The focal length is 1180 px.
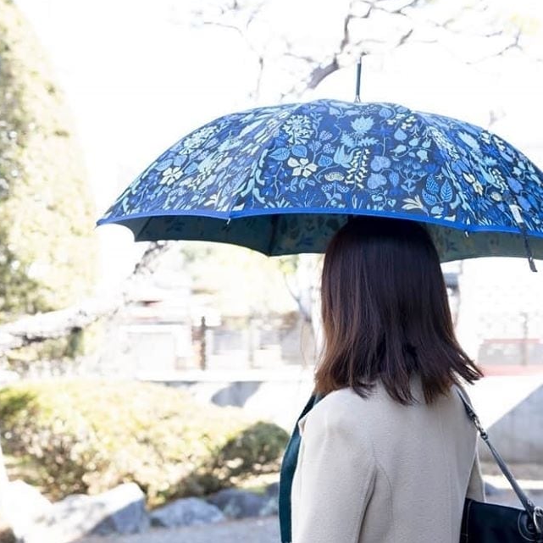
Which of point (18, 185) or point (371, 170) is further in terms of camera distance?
point (18, 185)

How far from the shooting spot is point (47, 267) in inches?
382

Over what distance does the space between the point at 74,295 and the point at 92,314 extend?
83 cm

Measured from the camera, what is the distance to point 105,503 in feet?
29.8

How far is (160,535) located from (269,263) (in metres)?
13.3

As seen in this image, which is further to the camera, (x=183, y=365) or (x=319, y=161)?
(x=183, y=365)

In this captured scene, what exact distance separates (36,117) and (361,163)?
290 inches

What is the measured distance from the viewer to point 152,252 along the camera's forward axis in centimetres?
918

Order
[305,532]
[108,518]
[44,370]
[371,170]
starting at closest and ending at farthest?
[305,532] < [371,170] < [108,518] < [44,370]

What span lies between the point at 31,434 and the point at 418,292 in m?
8.75

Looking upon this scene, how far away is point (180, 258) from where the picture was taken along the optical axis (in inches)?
1646

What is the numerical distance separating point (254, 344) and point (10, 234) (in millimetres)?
6908

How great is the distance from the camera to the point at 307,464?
1923 mm

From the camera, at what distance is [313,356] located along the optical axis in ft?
7.90

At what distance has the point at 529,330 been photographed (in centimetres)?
1449

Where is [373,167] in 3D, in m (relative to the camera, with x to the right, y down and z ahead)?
(0.20, -0.20, 2.29)

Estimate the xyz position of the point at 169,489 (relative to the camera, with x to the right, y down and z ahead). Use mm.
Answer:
(-884, 1893, 10245)

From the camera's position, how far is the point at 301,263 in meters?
14.9

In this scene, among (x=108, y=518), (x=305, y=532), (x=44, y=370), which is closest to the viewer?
(x=305, y=532)

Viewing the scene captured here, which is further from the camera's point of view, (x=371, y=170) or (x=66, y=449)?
(x=66, y=449)

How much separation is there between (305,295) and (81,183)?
5.72m

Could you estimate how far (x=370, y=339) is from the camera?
1986 millimetres

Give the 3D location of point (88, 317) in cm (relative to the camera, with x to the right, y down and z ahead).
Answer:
(-141, 36, 922)
